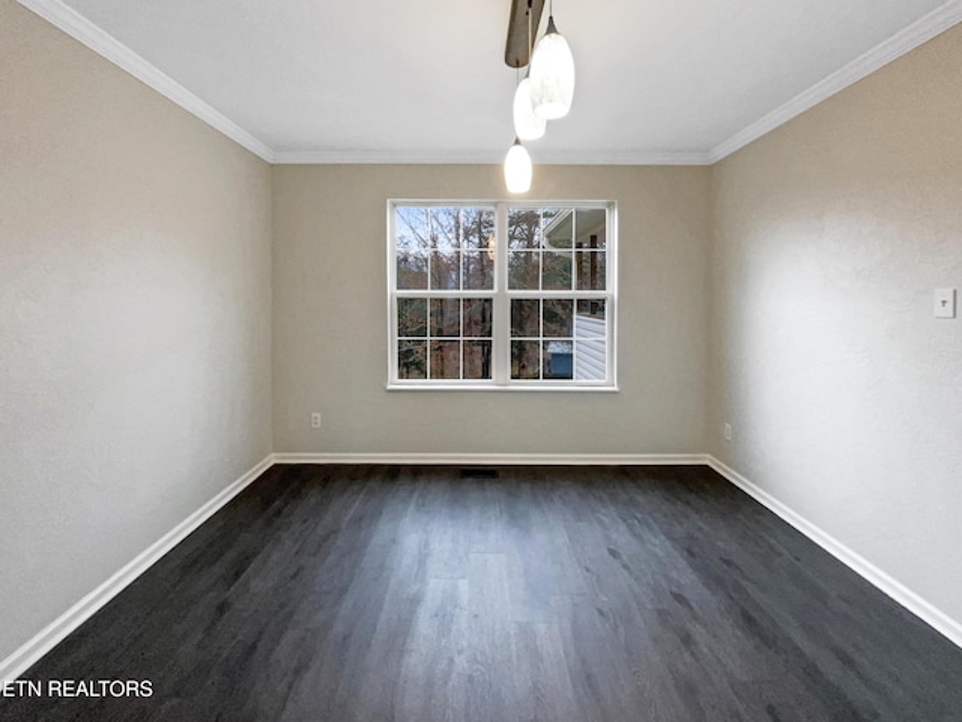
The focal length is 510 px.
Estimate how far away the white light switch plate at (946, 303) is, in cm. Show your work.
Edge pixels: (945, 288), (945, 318)
True size ≈ 12.4 cm
Size in pixels = 318 - 288 = 30 px
Depth = focal length * true size / size in pixels = 510 * 12.4 / 30 = 210.8 cm
